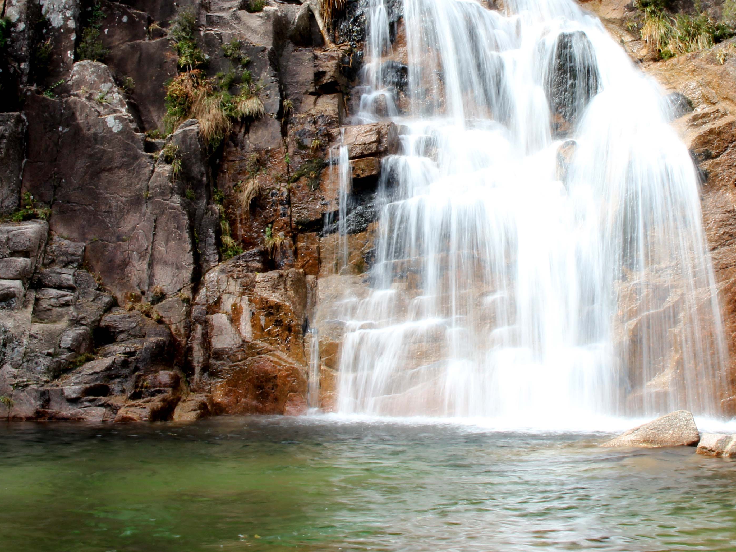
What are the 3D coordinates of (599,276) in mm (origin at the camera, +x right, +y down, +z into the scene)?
(3446, 14, 11944)

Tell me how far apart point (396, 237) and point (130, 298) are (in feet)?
13.9

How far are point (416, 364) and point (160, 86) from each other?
742 cm

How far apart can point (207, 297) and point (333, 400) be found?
2.64 meters

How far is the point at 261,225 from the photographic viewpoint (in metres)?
14.3

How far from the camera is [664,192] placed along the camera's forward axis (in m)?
12.1

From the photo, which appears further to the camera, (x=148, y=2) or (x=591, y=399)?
(x=148, y=2)

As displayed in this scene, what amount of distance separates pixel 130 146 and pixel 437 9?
692 centimetres

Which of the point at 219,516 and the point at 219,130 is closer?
the point at 219,516

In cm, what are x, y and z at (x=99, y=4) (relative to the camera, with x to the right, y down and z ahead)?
(-491, -501, 1590)

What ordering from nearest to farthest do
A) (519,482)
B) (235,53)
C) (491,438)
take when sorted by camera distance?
(519,482), (491,438), (235,53)

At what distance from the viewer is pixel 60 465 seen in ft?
26.1

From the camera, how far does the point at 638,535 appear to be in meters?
4.74

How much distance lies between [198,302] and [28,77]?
507cm

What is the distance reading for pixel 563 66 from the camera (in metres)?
15.0

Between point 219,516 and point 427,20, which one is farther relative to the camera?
point 427,20

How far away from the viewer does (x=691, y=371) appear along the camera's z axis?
1080cm

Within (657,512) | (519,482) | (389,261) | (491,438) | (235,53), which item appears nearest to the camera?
(657,512)

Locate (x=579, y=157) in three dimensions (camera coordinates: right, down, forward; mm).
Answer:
(3478, -1948, 13207)

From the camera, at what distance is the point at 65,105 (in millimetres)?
14368

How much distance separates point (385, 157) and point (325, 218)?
146 cm

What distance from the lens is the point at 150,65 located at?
15.6m

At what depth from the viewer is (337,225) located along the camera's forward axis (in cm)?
1381
